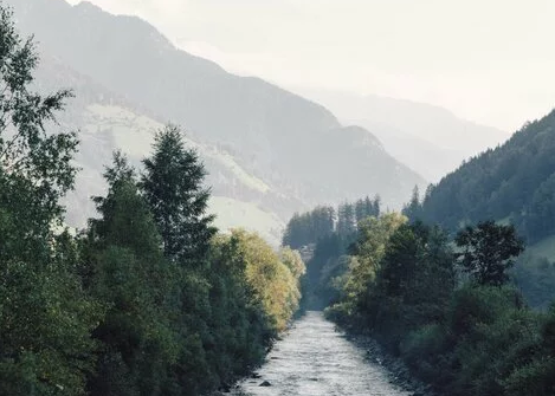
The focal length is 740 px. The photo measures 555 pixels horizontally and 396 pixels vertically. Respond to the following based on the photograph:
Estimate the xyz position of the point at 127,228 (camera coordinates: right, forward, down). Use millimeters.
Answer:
(-12448, 61726, 2562)

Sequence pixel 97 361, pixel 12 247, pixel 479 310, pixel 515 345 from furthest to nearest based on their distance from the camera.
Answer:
pixel 479 310 > pixel 515 345 > pixel 97 361 > pixel 12 247

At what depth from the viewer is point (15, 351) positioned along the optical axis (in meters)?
33.1

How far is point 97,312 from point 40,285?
26.5ft

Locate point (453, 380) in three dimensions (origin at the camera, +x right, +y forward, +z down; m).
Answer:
(16.65, 68.79, 17.21)

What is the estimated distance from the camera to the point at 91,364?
38.9 meters

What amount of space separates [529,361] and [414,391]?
1239 inches

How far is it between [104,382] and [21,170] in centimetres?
1390

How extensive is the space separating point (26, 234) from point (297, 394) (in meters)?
49.9

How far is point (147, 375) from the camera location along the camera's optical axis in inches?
1964

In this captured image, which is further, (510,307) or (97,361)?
(510,307)

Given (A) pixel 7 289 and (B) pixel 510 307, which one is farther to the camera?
(B) pixel 510 307

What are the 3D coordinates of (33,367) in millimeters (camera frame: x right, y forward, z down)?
(-9906, 30352, 6891)

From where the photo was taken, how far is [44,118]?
133 ft

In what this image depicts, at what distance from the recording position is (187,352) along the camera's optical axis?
61.1m

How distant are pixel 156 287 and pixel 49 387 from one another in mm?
25212

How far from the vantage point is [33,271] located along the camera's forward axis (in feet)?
105

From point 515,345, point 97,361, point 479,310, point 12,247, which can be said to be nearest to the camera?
point 12,247

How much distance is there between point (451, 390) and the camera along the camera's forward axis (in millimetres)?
66939

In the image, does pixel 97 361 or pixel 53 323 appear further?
pixel 97 361

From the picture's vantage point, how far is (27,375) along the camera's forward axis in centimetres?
2958

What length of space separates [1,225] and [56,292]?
19.1ft

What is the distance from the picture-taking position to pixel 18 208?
35088mm
